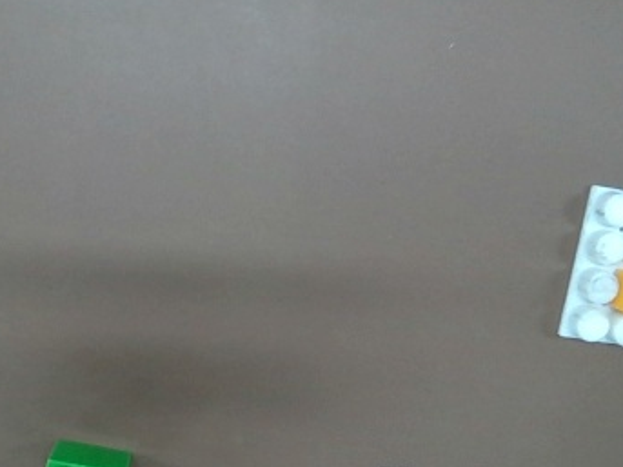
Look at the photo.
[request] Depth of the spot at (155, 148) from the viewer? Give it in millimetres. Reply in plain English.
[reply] Depth: 536 millimeters.
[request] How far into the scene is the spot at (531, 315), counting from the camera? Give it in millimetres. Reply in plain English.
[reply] That's 609 millimeters.
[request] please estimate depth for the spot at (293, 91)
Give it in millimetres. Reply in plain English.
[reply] About 546 millimeters from the camera.
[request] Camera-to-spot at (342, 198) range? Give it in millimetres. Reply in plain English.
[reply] Roughly 567 millimeters.
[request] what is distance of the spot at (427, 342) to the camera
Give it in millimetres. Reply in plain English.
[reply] Looks like 598 millimeters.
